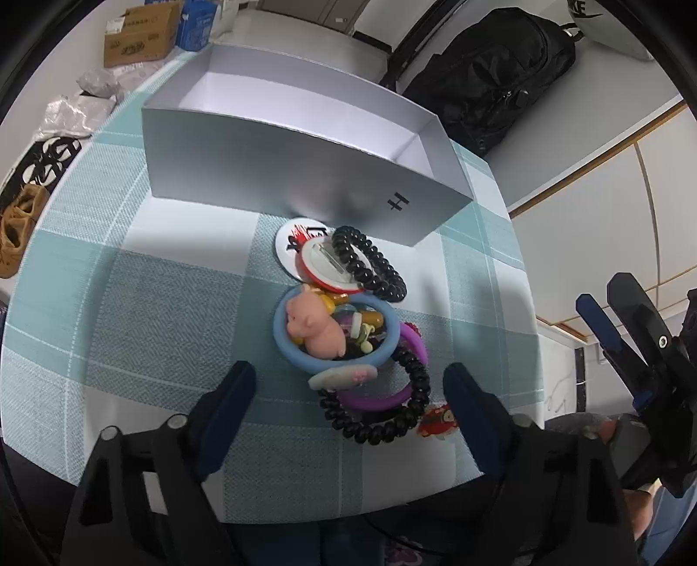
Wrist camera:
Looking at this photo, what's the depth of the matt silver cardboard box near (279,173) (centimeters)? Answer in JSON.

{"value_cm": 11.8}

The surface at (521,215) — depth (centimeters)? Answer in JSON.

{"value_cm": 40.3}

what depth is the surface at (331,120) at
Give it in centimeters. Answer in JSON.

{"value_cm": 17.8}

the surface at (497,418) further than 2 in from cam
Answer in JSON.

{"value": true}

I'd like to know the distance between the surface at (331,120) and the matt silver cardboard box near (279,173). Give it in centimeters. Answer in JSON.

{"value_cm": 10.1}

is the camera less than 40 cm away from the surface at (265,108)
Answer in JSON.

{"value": true}

